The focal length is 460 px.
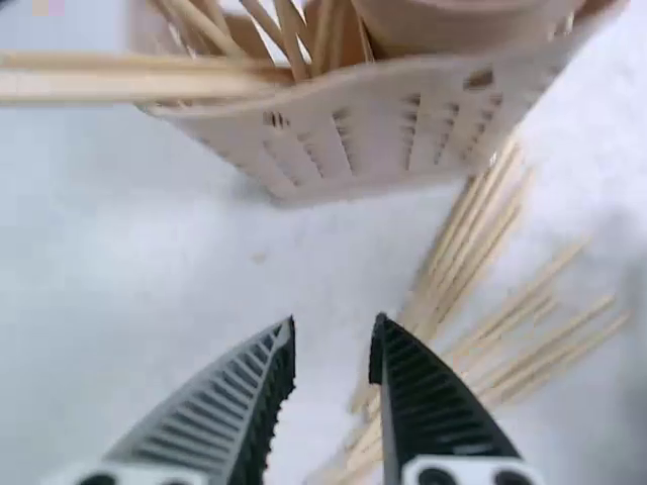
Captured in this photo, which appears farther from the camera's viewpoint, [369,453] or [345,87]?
[369,453]

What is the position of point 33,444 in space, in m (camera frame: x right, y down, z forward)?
(-0.188, 0.129, 0.294)

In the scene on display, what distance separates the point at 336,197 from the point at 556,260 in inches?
5.16

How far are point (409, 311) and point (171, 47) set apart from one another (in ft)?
0.601

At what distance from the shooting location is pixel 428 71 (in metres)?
0.144

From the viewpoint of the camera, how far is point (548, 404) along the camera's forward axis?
0.847 ft

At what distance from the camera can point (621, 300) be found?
10.06 inches

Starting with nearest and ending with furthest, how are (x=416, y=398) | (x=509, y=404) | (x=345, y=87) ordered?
(x=416, y=398)
(x=345, y=87)
(x=509, y=404)

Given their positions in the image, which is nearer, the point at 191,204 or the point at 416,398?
the point at 416,398

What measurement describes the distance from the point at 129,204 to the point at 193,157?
5.1 cm

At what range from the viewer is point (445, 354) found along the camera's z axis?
0.265 metres

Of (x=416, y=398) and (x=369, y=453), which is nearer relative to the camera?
(x=416, y=398)

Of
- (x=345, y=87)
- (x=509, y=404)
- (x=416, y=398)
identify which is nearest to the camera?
(x=416, y=398)

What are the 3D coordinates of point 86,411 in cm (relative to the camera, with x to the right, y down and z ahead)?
(-15.1, 10.6, 29.1)

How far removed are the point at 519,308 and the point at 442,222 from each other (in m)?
0.065

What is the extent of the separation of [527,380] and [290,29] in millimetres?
221

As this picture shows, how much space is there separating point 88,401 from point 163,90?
0.227m

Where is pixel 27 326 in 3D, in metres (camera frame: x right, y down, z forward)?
(-0.191, 0.053, 0.295)

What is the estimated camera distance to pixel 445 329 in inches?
10.42

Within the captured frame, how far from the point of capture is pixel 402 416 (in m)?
0.090

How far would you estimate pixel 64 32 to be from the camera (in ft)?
0.978

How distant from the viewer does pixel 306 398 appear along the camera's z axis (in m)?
0.276

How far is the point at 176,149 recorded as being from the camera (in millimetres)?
288
